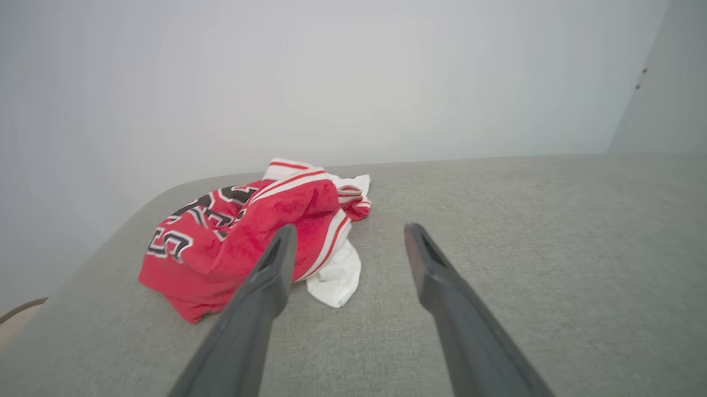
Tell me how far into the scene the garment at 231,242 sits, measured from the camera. I'd say 19.4 cm.
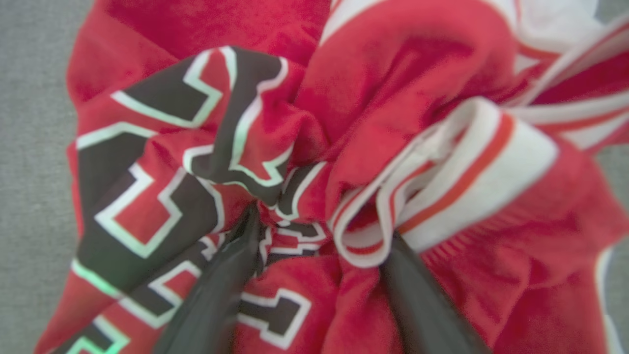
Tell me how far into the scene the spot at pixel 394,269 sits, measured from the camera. I'd say 7.3 cm.
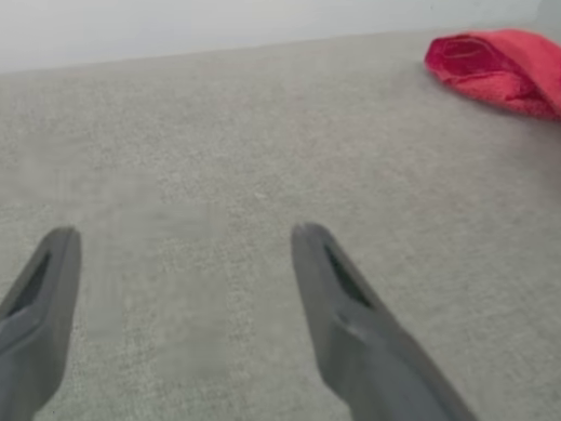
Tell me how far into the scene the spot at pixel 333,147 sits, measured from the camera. I'd say 26.5 cm.
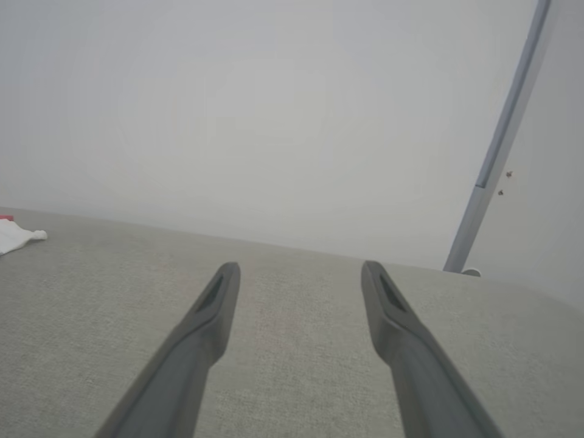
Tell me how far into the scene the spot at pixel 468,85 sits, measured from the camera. I'd say 50.1 cm.
